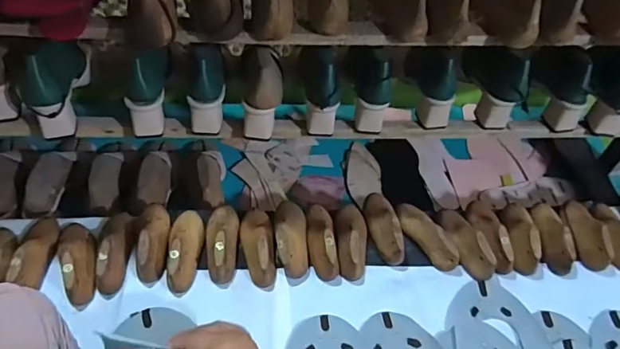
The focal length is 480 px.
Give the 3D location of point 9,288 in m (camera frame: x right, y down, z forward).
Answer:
(-0.403, 0.152, 0.637)

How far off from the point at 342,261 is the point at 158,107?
0.375m

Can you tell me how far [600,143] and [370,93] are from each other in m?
0.720

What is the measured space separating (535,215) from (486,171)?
11.73 inches

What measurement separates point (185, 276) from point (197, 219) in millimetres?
100

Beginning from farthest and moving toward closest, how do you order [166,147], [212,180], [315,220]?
[166,147], [212,180], [315,220]

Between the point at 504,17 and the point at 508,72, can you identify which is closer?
the point at 504,17

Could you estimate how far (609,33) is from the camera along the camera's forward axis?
2.265 feet

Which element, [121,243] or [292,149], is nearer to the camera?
[121,243]

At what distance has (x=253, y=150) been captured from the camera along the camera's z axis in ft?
3.554

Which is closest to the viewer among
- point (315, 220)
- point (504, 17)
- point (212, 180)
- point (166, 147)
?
point (504, 17)

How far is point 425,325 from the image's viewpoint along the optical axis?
0.701 m

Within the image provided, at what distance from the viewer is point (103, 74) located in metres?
1.050

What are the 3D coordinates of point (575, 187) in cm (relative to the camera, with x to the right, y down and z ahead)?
(61.2, 3.0, 109.4)

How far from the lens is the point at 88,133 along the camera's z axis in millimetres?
764

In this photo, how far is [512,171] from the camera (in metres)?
1.107

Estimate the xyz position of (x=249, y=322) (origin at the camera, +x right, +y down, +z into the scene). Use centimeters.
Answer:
(-8.8, 21.6, 69.5)

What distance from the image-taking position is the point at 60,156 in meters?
0.914

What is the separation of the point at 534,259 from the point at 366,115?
35.6 centimetres

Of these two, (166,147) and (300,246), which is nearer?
(300,246)

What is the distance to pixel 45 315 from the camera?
0.613 m

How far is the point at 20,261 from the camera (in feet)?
2.212

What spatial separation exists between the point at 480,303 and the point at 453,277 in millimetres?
54
